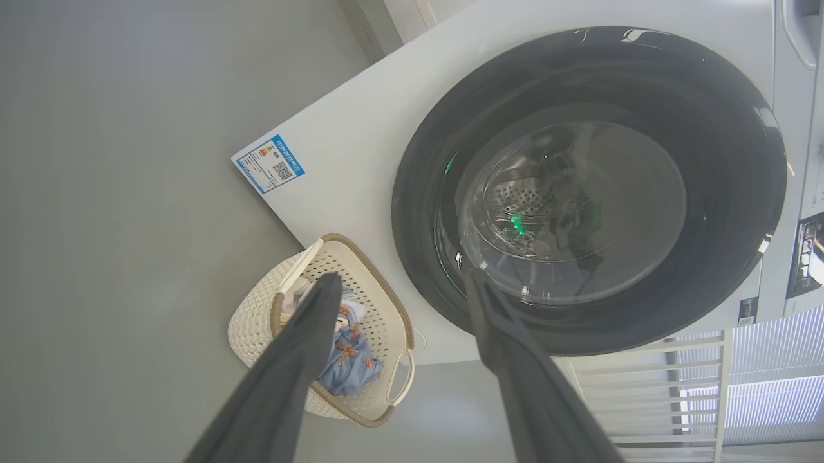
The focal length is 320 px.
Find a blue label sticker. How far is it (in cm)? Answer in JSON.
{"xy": [270, 164], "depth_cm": 47.6}
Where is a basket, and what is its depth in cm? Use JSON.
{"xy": [333, 254], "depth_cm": 52.8}
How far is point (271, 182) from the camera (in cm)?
49.6
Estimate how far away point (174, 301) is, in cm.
38.8
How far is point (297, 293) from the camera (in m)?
0.508
